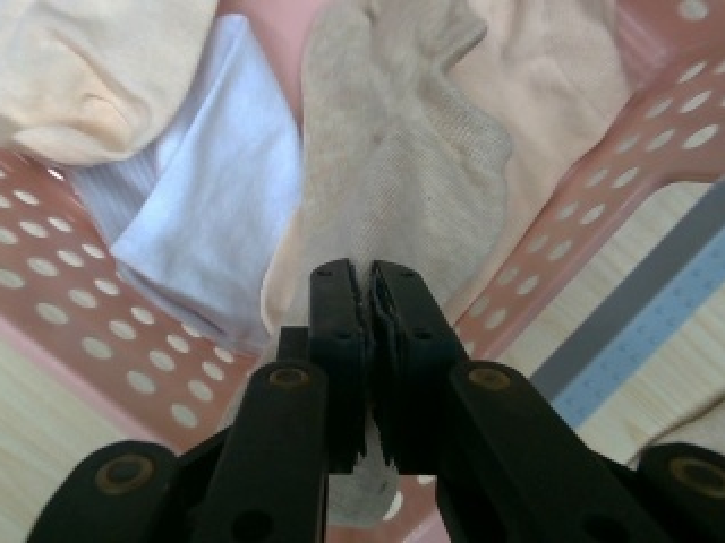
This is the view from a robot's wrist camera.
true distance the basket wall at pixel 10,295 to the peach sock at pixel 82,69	83 mm
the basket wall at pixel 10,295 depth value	120 mm
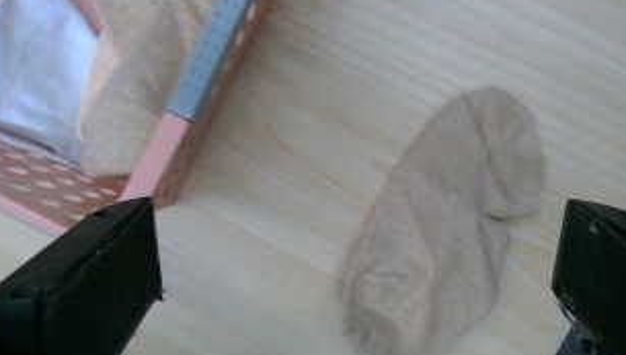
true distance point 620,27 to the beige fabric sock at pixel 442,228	148 mm
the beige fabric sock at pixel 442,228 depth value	254 mm
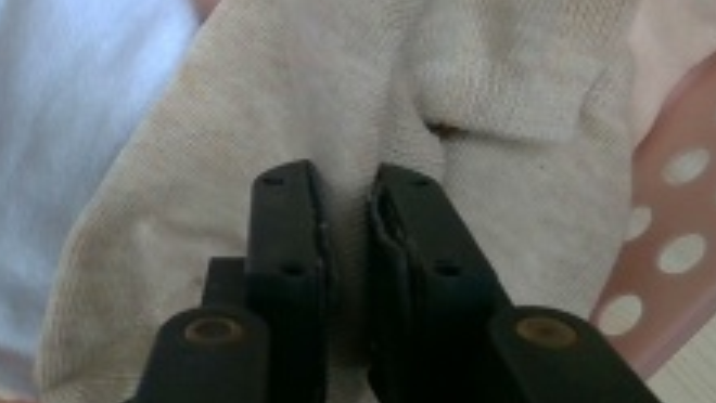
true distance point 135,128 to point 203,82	18 mm
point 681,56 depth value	156 mm
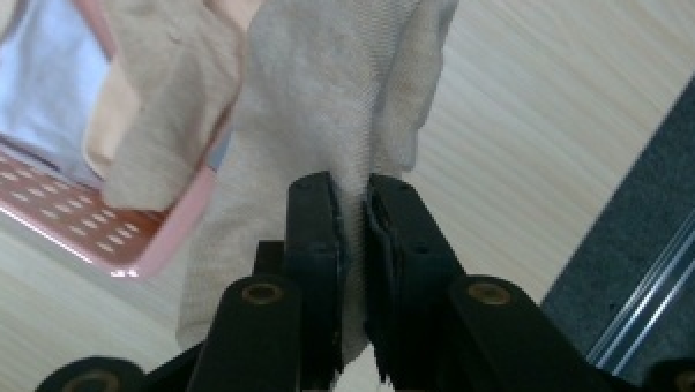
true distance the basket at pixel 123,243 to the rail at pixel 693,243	1256 mm
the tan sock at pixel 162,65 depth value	281 mm
